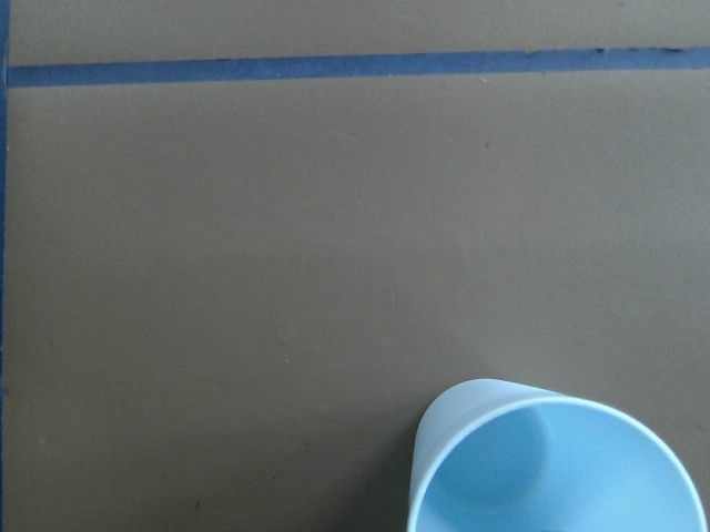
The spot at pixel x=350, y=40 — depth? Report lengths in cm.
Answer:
22.7 centimetres or so.
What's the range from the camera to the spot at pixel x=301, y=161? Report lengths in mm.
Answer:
The spot at pixel x=301, y=161 sits about 225 millimetres away.
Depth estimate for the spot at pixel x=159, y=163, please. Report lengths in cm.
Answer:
About 22.6 centimetres.
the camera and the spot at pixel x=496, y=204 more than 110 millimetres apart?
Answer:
Yes.
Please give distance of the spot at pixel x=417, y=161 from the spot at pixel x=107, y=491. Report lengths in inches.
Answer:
Looks like 7.6 inches.
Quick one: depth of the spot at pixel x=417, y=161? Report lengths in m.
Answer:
I'd estimate 0.224 metres.
